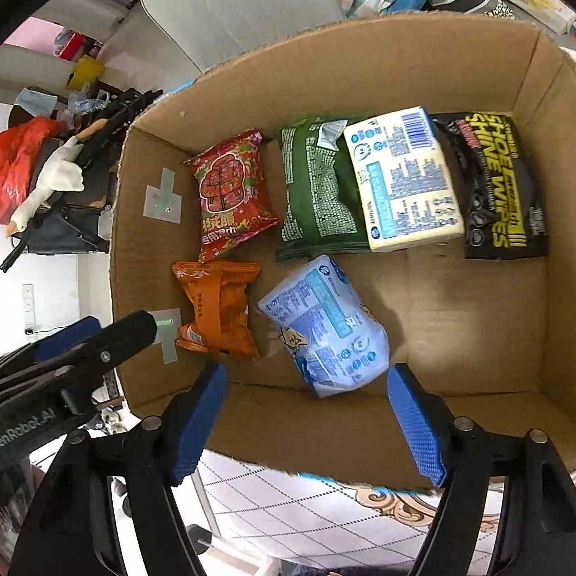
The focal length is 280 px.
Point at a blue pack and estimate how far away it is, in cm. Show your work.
Location: (332, 337)
Opposite edges: (289, 276), (365, 384)
Size in pixels = √((365 − 289)² + (384 − 276)²) = 132 px
Physical size ≈ 8.8 cm
Depth = focal length × physical size / size in pixels = 280 × 8.8 / 132 = 18.7 cm
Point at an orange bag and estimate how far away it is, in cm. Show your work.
Location: (213, 287)
Opposite edges: (215, 350), (216, 260)
Size in pixels = √((216 − 215)² + (350 − 260)²) = 90 px
Physical size ≈ 6.9 cm
Depth = focal length × physical size / size in pixels = 280 × 6.9 / 90 = 21.5 cm
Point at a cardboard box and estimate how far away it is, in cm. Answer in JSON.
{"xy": [524, 345], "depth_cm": 15.7}
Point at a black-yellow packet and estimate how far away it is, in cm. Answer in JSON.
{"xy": [498, 195], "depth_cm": 14.8}
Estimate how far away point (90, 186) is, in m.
1.152
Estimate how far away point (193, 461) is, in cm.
7.1
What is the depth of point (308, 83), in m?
0.152
